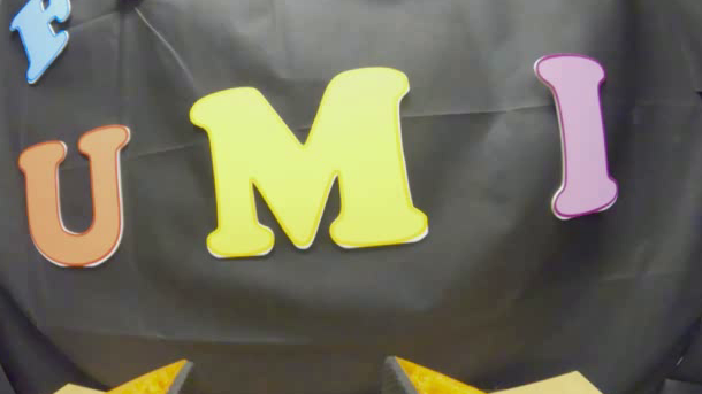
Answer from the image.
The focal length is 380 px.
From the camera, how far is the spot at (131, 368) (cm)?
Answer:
60.5
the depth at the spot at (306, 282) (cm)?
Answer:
59.7
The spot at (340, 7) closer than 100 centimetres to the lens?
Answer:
yes
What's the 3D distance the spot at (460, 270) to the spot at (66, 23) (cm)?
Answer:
103.9
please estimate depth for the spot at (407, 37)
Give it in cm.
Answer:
59.0
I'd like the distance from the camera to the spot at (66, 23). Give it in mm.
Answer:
582
